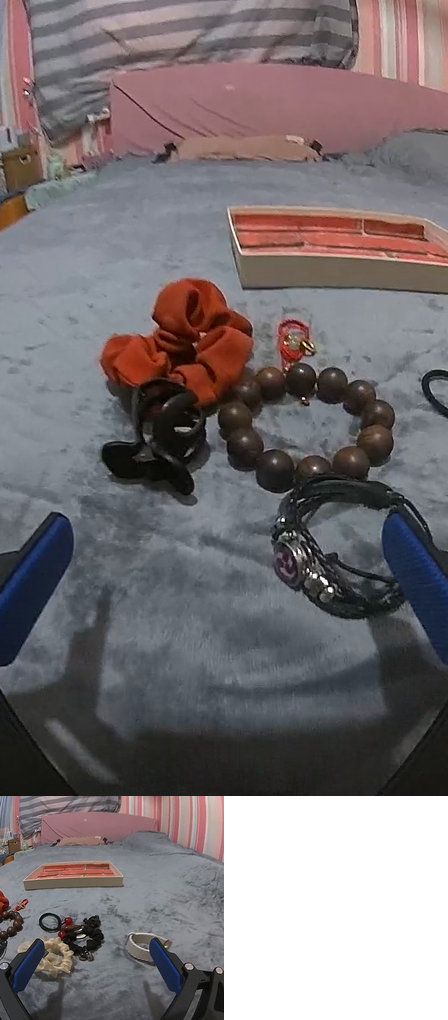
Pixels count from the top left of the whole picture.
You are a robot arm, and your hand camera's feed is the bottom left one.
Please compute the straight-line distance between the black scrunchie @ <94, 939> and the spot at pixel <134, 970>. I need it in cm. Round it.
8 cm
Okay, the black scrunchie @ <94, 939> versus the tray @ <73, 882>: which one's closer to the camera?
the black scrunchie
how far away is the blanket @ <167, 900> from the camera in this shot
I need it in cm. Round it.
36 cm
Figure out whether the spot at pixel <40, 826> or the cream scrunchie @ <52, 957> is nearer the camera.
the cream scrunchie @ <52, 957>
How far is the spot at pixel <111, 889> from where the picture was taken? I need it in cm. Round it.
39 cm
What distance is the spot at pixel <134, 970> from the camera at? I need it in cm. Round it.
17 cm
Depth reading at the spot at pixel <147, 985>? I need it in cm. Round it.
15 cm
